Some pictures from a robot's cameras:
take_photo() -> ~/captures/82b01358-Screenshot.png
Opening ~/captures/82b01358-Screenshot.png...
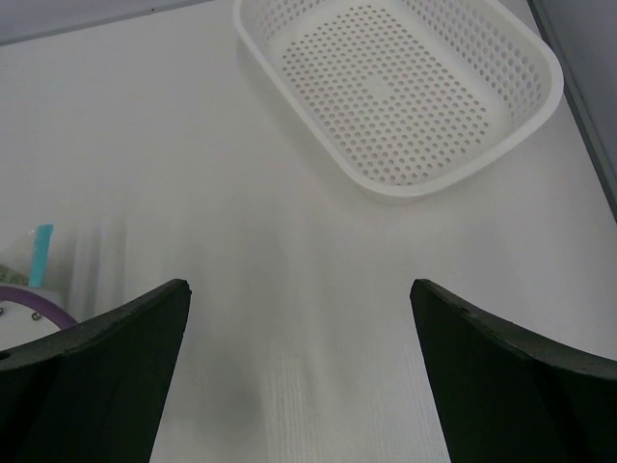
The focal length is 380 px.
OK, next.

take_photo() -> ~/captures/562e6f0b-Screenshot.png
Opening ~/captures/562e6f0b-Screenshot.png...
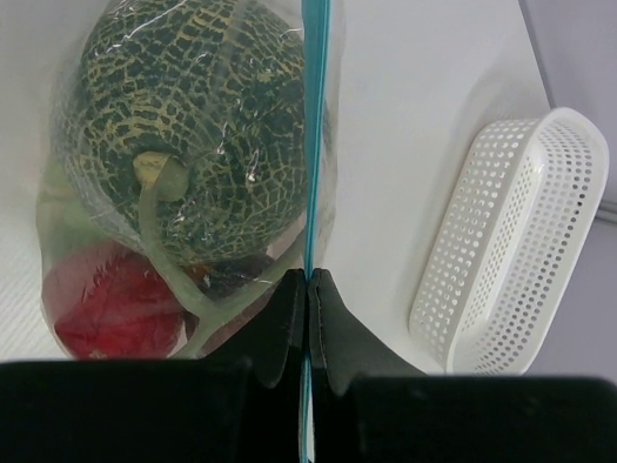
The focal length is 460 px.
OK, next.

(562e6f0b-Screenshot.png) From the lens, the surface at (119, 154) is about 21.5 cm away.
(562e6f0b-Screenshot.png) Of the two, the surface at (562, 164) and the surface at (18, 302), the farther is the surface at (562, 164).
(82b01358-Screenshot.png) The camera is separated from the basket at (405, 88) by 46.9 cm.
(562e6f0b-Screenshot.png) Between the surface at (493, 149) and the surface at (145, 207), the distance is 42.8 cm.
